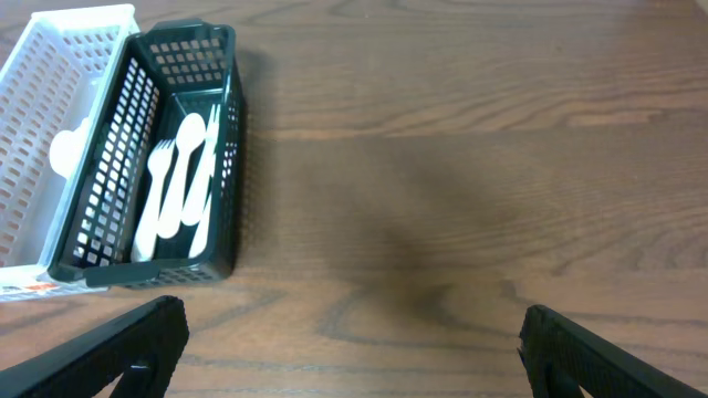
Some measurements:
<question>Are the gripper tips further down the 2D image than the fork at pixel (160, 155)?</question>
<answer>yes</answer>
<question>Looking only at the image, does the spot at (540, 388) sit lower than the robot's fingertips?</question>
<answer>yes</answer>
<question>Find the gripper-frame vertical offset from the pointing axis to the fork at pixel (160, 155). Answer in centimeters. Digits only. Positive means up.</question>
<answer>-5.4</answer>
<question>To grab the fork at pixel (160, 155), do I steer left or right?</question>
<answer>left</answer>
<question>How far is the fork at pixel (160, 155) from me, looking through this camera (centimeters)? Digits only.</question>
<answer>40.8</answer>
